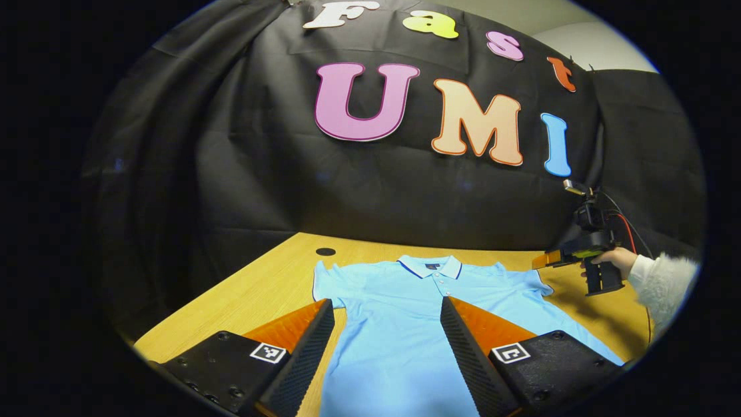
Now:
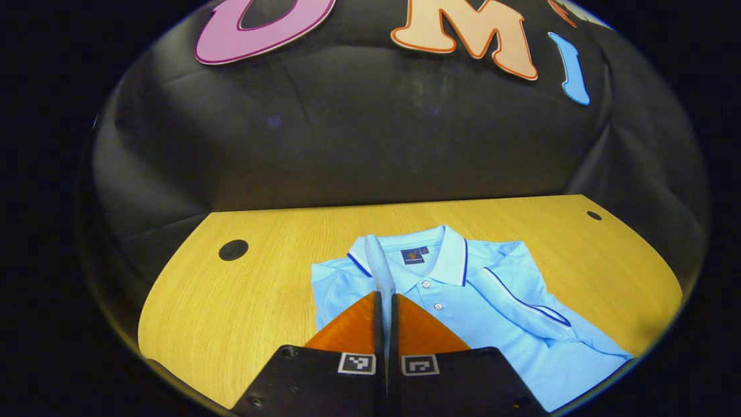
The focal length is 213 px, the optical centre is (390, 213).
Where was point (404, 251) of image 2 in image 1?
[426, 264]
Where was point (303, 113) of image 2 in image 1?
[381, 185]
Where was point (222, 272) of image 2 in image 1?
[319, 260]
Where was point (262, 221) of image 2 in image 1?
[341, 242]
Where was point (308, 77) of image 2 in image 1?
[386, 165]
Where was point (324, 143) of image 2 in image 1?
[390, 204]
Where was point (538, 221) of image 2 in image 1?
[517, 262]
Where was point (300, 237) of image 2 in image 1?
[368, 252]
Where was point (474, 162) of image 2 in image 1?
[474, 223]
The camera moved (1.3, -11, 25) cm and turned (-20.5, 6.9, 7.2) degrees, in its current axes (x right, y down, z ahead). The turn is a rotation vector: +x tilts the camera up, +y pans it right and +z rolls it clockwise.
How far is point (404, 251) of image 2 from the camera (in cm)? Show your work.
Match in image 1: (426, 264)
Lens distortion: too large to triangulate
Depth by eye ≈ 27.4 cm
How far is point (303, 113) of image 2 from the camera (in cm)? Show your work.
Match in image 1: (381, 185)
Lens distortion: too large to triangulate
Depth by eye ≈ 27.0 cm
